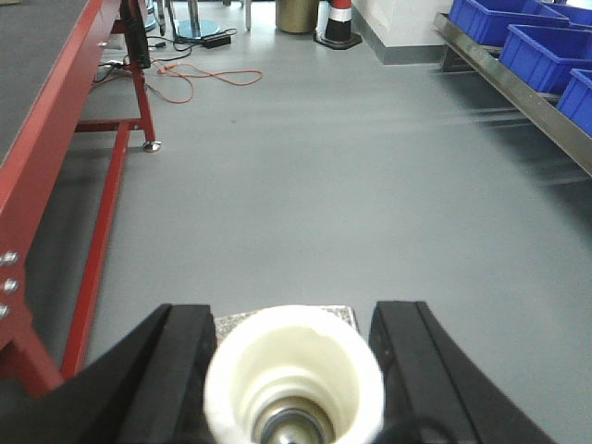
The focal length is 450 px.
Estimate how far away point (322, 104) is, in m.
2.361
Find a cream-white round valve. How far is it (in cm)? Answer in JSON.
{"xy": [294, 365], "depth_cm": 13.1}
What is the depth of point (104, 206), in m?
1.504
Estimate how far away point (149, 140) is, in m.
1.956
